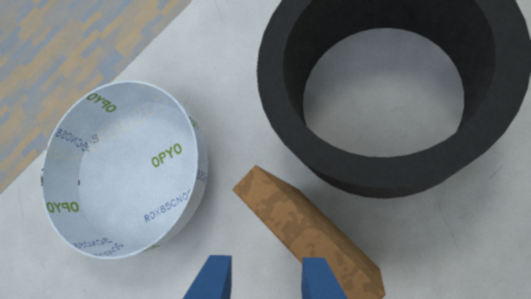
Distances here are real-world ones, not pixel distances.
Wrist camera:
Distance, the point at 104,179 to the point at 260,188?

13.1 centimeters

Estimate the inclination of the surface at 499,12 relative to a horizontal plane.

0 deg

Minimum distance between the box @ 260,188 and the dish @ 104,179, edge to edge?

3.7 centimeters

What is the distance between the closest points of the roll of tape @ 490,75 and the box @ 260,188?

1.1 centimeters

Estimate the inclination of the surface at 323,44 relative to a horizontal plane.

90 deg

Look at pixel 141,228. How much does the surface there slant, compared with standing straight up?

90 deg

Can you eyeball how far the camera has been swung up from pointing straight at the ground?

19 deg

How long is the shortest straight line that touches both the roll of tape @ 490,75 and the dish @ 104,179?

3.8 centimeters

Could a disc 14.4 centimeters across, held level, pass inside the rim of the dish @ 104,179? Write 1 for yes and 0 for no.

0

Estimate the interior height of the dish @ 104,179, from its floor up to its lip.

2.1 centimeters

